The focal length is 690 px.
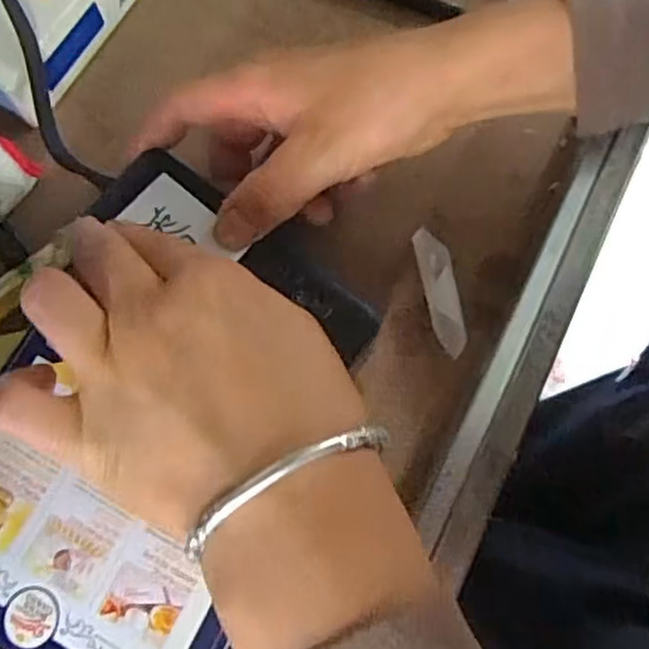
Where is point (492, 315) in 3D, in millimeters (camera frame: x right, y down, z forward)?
(78, -6, 324)

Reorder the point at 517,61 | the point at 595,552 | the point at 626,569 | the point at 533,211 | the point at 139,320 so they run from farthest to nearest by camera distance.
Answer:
1. the point at 595,552
2. the point at 626,569
3. the point at 533,211
4. the point at 517,61
5. the point at 139,320

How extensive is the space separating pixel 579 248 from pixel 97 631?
23.2 centimetres

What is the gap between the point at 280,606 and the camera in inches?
7.06

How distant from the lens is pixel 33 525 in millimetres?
253

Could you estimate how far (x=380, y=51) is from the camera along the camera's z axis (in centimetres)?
25.3

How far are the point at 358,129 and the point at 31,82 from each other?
174mm

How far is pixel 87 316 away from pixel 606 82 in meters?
0.22

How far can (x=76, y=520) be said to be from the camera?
0.25m

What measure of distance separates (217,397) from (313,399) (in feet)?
0.09

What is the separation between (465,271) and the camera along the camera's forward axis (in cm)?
33.2

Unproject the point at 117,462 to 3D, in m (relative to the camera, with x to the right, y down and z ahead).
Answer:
(-0.061, 0.039, 0.208)

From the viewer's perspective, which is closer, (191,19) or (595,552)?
(191,19)

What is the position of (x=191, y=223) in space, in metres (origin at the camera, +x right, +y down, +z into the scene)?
(-0.056, -0.044, 0.283)

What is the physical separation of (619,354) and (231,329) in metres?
1.28

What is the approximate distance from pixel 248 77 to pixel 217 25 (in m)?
0.12

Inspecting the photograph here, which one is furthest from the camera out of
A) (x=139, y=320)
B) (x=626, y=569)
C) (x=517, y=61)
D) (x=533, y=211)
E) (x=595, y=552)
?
(x=595, y=552)

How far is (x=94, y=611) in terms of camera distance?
249mm

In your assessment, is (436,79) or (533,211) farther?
(533,211)

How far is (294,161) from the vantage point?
0.26 metres

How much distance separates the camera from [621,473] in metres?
0.53

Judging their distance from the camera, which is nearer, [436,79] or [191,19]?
[436,79]

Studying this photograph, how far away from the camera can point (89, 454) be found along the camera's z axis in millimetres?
211
